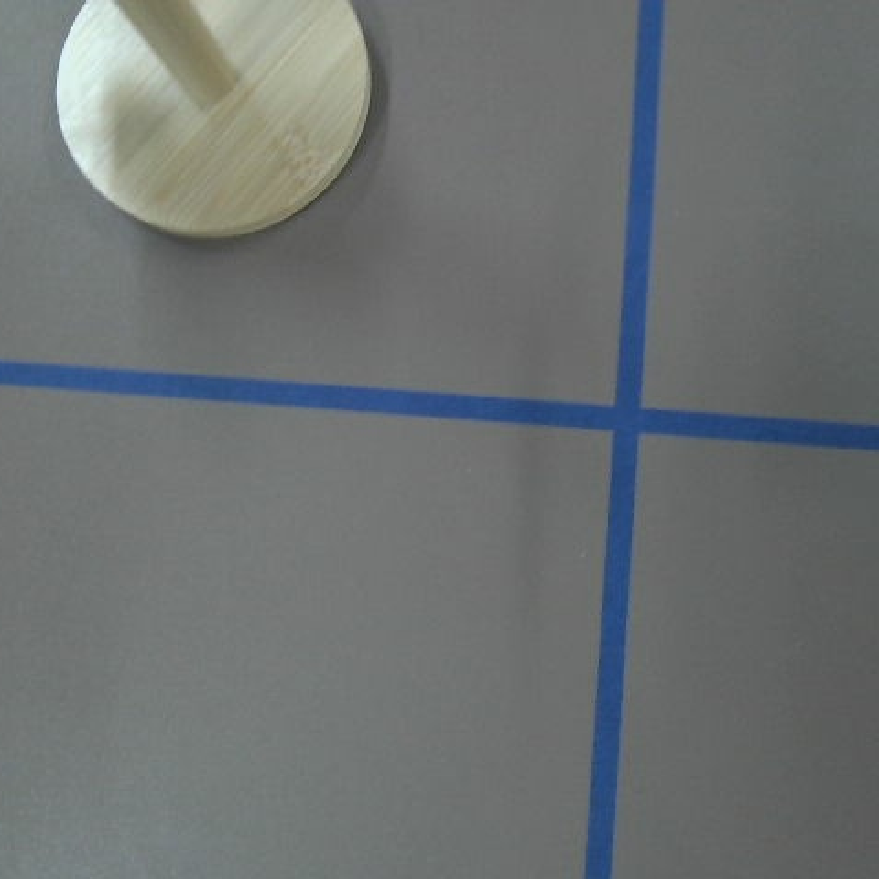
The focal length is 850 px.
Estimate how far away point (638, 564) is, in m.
0.332
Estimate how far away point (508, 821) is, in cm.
32.8
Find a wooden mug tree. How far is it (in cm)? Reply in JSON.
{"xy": [211, 114], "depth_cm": 34.6}
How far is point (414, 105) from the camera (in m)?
0.353
